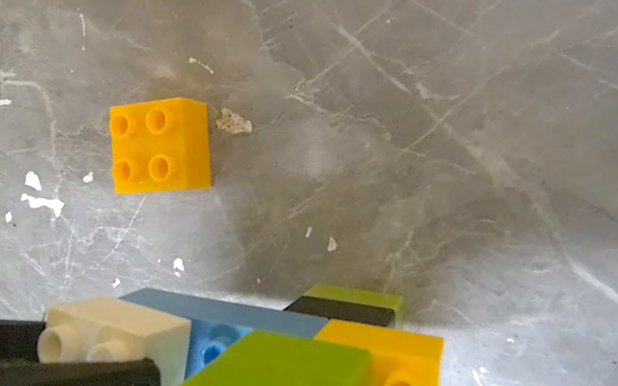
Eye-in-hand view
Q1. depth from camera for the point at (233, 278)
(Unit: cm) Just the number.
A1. 19.0

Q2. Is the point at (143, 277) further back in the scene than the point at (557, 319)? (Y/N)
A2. Y.

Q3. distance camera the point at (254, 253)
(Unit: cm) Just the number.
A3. 18.7

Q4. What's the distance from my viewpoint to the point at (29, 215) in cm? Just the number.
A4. 21.4

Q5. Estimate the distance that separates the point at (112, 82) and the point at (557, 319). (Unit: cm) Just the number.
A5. 17.4

